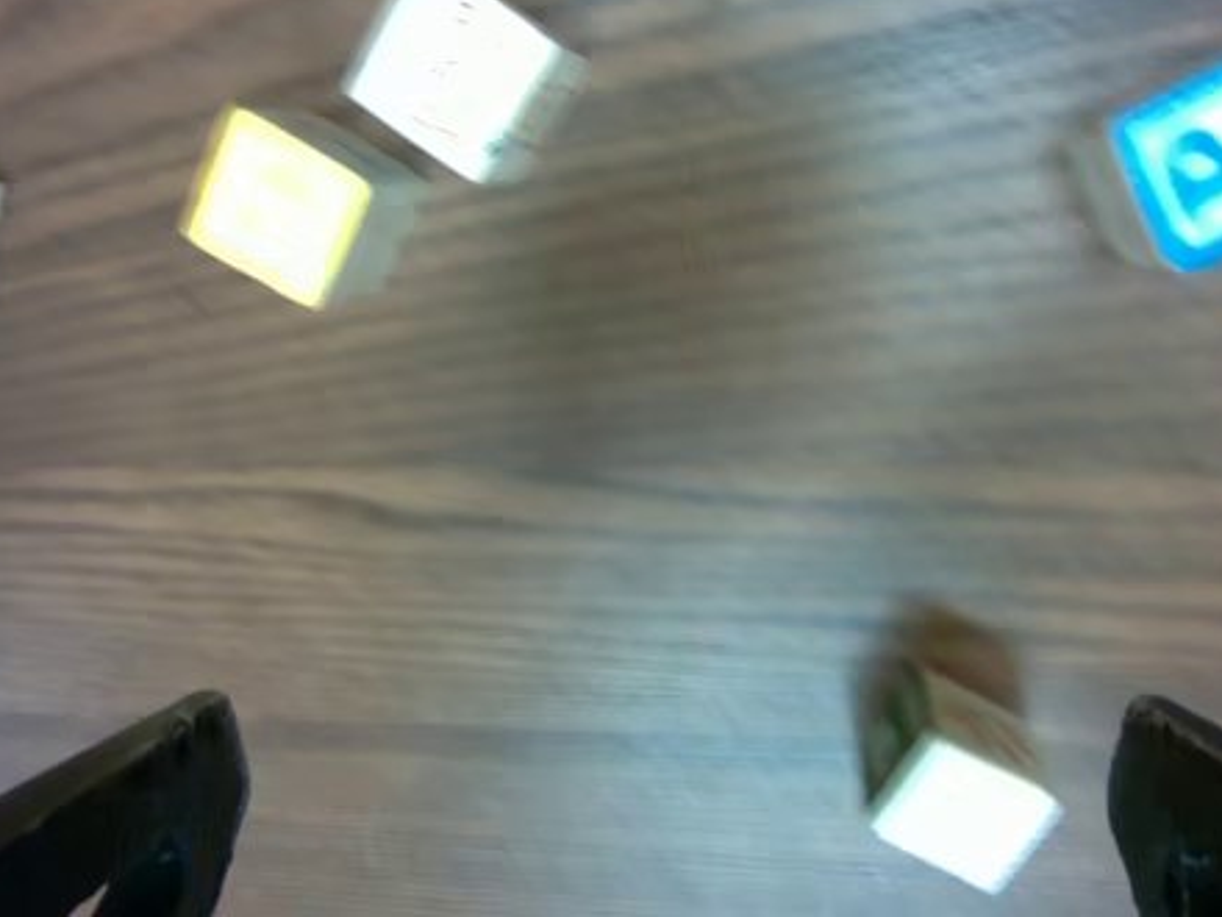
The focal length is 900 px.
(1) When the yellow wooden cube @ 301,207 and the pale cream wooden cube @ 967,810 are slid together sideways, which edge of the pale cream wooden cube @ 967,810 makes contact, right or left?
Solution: left
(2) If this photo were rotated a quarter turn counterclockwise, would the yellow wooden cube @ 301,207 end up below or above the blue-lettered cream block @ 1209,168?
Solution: below
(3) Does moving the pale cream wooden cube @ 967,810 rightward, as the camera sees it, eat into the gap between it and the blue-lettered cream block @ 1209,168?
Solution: yes
